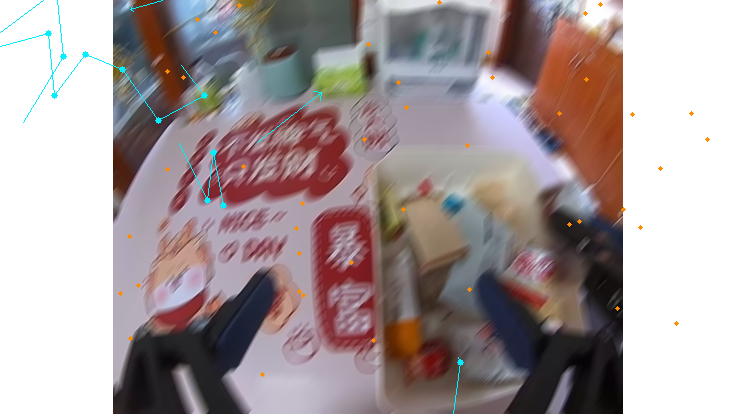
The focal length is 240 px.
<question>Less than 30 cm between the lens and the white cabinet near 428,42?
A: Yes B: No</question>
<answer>B</answer>
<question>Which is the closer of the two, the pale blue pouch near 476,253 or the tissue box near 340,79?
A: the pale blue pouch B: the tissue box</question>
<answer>A</answer>
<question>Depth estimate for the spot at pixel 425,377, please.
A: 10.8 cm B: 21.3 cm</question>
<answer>B</answer>
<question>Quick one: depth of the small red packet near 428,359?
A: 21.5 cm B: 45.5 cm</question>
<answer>A</answer>
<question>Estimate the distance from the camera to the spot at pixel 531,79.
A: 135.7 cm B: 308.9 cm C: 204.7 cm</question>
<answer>C</answer>
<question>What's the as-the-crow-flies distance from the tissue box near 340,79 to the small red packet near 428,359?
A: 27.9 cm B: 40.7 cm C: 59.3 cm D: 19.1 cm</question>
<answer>C</answer>
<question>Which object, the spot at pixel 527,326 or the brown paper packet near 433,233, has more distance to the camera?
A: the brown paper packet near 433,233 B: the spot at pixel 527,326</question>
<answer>A</answer>
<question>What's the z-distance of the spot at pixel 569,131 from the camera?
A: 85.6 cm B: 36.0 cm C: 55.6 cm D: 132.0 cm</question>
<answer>D</answer>
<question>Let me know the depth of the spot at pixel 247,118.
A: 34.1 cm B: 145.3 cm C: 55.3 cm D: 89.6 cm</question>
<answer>C</answer>
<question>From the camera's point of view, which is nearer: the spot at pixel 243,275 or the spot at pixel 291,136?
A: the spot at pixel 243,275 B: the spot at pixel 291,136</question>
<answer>A</answer>
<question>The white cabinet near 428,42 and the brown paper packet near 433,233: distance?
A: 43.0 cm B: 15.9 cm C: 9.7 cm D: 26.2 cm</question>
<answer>A</answer>
